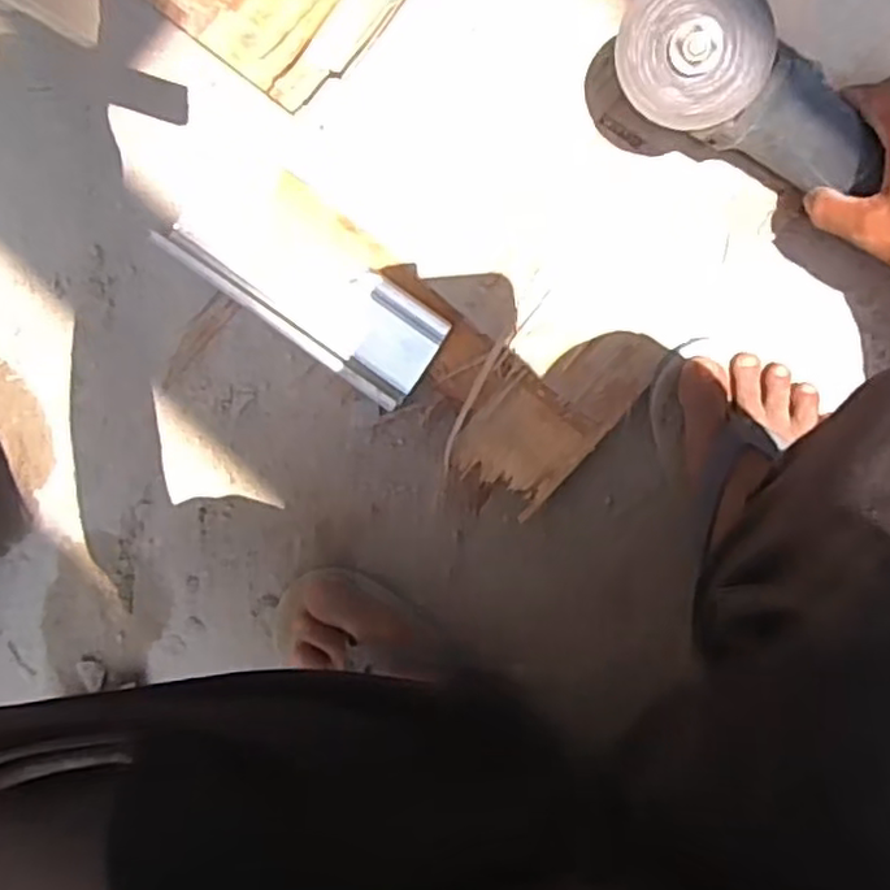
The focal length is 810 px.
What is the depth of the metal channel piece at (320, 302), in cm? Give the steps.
Edge pixels: (179, 219), (418, 389)
Physical size ≈ 20.9 cm
Apparent size = √((418 - 179)² + (389 - 219)²) = 293 px
Distance from the camera = focal length × physical size / apparent size = 810 × 20.9 / 293 = 57.8 cm
